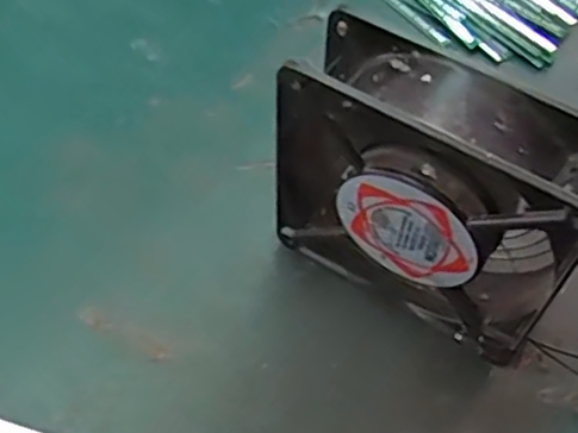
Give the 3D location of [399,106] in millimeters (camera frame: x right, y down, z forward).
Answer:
(37, -37, 242)

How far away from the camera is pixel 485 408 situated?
12.16 inches

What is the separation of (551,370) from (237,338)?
138mm

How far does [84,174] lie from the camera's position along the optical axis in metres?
0.372

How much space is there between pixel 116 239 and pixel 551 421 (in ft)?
0.703

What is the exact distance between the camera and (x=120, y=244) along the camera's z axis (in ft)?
1.152

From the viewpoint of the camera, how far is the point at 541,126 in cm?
24.8

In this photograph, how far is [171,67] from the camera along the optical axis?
1.365 ft

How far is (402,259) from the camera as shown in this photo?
0.297 meters

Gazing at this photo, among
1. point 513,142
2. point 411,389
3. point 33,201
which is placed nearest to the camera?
point 513,142

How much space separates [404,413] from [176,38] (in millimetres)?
252

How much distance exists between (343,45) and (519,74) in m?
0.179

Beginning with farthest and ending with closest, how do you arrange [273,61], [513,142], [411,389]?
[273,61]
[411,389]
[513,142]

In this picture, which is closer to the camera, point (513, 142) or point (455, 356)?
point (513, 142)

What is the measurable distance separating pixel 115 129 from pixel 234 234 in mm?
93

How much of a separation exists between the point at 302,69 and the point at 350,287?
0.404 feet

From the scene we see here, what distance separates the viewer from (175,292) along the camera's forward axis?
33.8 centimetres

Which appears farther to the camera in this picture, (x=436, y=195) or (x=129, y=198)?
(x=129, y=198)

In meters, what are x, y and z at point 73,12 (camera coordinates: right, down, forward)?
(-0.128, -0.122, 0.438)

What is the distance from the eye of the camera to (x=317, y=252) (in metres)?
0.342

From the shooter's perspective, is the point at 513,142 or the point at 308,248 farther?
the point at 308,248

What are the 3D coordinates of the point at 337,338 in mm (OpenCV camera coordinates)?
(22, 54, 322)

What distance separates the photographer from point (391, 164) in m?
0.263
